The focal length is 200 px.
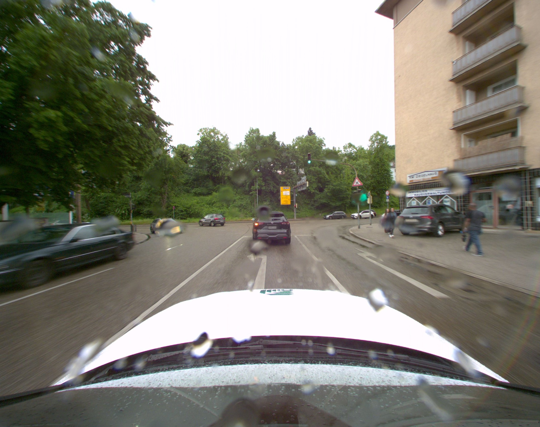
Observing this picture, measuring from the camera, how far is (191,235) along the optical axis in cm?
1578

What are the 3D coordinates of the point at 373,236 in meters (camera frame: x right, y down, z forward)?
(5.70, 1.34, 11.51)

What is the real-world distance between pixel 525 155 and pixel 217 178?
56.0m

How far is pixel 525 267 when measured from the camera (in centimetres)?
493

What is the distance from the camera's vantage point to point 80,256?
586 cm

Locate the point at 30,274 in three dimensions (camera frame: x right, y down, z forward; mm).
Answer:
(-5780, 1450, 4801)

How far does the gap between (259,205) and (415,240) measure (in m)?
37.7

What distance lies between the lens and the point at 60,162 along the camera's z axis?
31.4ft

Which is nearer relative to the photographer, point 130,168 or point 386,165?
point 130,168

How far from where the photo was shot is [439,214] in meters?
10.0

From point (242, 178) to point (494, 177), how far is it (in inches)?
1976

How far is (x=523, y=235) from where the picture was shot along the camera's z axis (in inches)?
364

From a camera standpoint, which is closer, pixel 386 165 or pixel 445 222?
pixel 445 222

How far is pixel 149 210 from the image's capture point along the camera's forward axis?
39.7m

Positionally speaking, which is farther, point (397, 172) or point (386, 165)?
point (386, 165)

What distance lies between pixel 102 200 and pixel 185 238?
1506 inches

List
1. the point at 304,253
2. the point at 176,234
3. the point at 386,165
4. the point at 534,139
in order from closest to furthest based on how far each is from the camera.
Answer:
the point at 304,253 → the point at 534,139 → the point at 176,234 → the point at 386,165

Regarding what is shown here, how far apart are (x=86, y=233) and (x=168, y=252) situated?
3.05m

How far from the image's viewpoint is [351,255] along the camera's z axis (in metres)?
7.06

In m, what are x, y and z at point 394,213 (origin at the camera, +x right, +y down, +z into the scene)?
(6.39, 0.05, 10.67)

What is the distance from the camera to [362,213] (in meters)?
35.8

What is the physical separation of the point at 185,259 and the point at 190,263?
712 millimetres

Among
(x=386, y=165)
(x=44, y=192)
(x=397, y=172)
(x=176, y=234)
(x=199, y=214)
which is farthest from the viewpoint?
(x=386, y=165)
